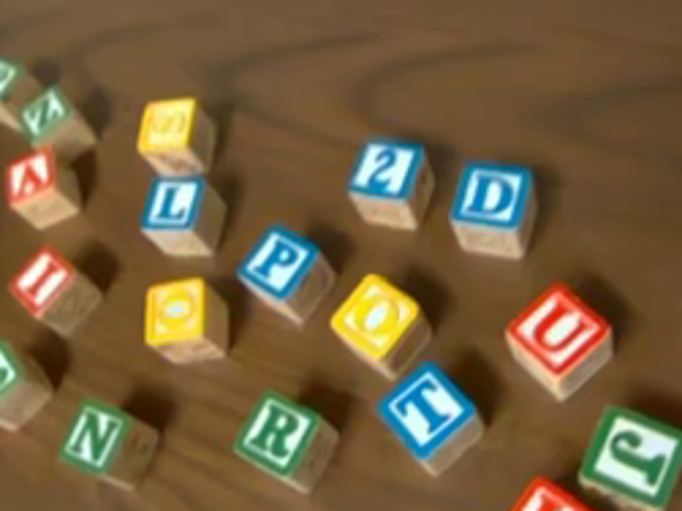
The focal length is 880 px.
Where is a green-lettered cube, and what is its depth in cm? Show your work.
Location: (286, 438)
Endpoints: (248, 417), (327, 464)
Size in pixels = sqrt((327 - 248)^2 + (464 - 417)^2) = 92 px
Actual size: about 4.0 cm
Depth = focal length * actual size / size in pixels = 880 * 4.0 / 92 = 38.3 cm
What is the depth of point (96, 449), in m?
0.399
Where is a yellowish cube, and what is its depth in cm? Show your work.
Location: (379, 319)
Endpoints: (348, 300), (418, 352)
Size in pixels = sqrt((418 - 348)^2 + (352 - 300)^2) = 87 px
Actual size: about 3.8 cm
Depth = focal length * actual size / size in pixels = 880 * 3.8 / 87 = 38.4 cm
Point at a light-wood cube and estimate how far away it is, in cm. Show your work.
Location: (177, 137)
Endpoints: (139, 137), (213, 137)
Size in pixels = 213 - 139 = 74 px
Actual size: about 3.9 cm
Depth = focal length * actual size / size in pixels = 880 * 3.9 / 74 = 46.4 cm
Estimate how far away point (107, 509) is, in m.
0.418
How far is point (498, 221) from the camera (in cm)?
38.1
